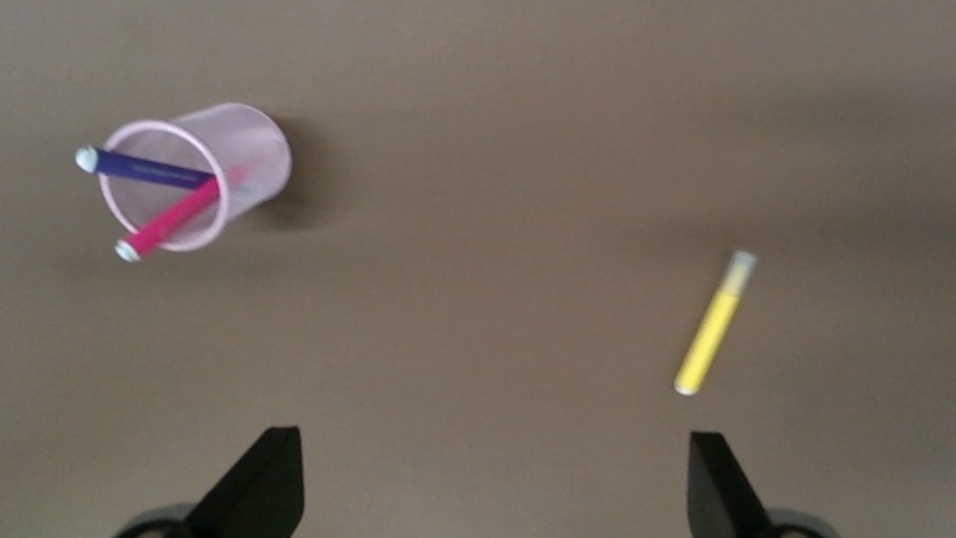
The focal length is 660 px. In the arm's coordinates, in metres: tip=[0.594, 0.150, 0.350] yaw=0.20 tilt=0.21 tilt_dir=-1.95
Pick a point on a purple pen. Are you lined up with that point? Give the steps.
Purple pen: pixel (95, 161)
Spot straight below the gripper: (580, 152)
Offset right in the picture ≈ -0.301 m
Offset up in the picture ≈ 0.017 m
Picture right, in the arm's axes = (cos(yaw), sin(yaw)) = (cos(0.20), sin(0.20)) = (0.980, 0.199)
Picture up, in the arm's axes = (-sin(yaw), cos(yaw)) = (-0.199, 0.980)
Move = offset right * picture right + offset up * picture up = -0.301 * (0.980, 0.199) + 0.017 * (-0.199, 0.980) = (-0.298, -0.043) m
New position = tip + move = (0.594, 0.150) + (-0.298, -0.043) = (0.296, 0.107) m
Distance to move = sqrt((-0.298)^2 + (-0.043)^2) = 0.301 m
Lined up (within 0.02 m)? 0.301 >= 0.02, so no
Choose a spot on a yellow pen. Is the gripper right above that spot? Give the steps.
Yellow pen: pixel (728, 296)
Spot straight below the gripper: (580, 152)
Offset right in the picture ≈ 0.119 m
Offset up in the picture ≈ -0.114 m
Picture right, in the arm's axes = (cos(yaw), sin(yaw)) = (cos(0.20), sin(0.20)) = (0.980, 0.199)
Picture up, in the arm's axes = (-sin(yaw), cos(yaw)) = (-0.199, 0.980)
Move = offset right * picture right + offset up * picture up = 0.119 * (0.980, 0.199) + (-0.114) * (-0.199, 0.980) = (0.139, -0.088) m
New position = tip + move = (0.594, 0.150) + (0.139, -0.088) = (0.733, 0.062) m
Distance to move = sqrt(0.139^2 + (-0.088)^2) = 0.165 m
Lined up (within 0.02 m)? 0.165 >= 0.02, so no
